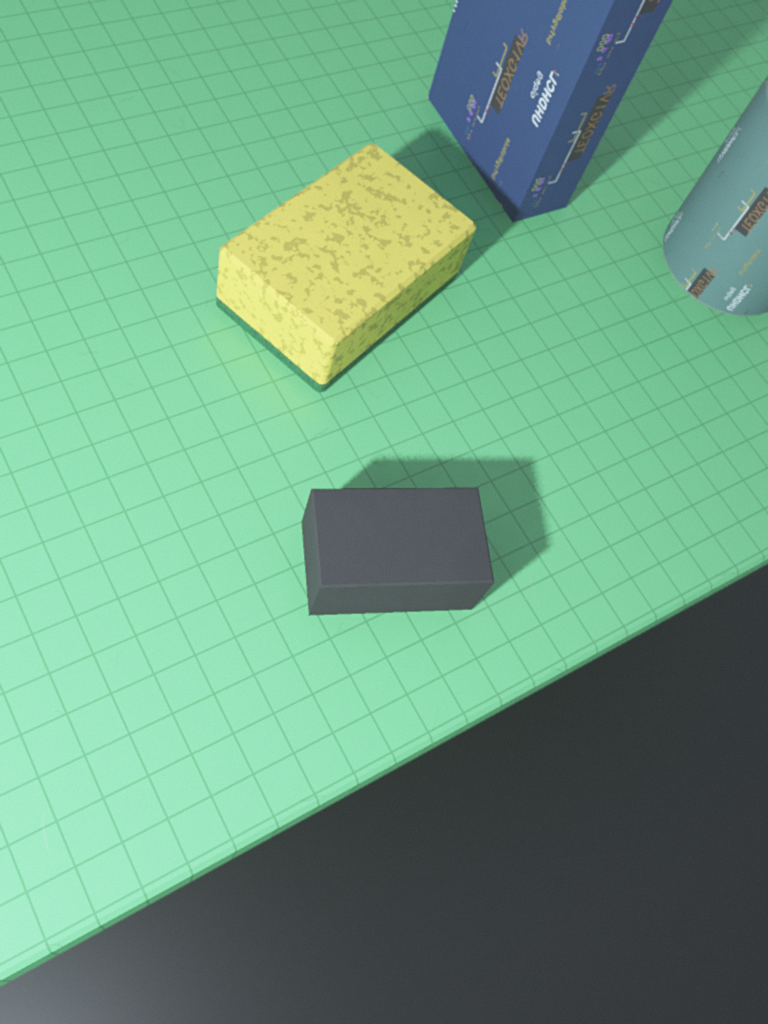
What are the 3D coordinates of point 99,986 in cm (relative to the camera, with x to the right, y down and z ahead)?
(-26.7, 44.5, 88.7)

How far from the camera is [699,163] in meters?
0.554

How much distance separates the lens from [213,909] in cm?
93.5

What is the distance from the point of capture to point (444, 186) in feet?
1.653

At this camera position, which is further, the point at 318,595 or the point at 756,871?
the point at 756,871

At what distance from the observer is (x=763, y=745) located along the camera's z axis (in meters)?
1.135

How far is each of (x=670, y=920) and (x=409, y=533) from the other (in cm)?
83.7

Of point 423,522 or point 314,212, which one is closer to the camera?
point 423,522

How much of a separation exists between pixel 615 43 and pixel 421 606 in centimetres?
25.9

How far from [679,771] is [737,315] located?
29.13 inches

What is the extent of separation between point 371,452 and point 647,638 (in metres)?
0.834

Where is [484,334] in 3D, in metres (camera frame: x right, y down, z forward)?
(0.049, -0.087, 0.465)

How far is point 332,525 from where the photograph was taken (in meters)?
0.366

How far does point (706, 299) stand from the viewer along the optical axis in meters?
0.496

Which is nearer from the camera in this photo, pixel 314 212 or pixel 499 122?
pixel 314 212

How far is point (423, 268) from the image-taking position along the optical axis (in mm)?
424

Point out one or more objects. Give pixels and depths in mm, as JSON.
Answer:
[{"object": "box", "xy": [394, 550], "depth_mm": 367}]

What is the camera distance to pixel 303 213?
0.423m
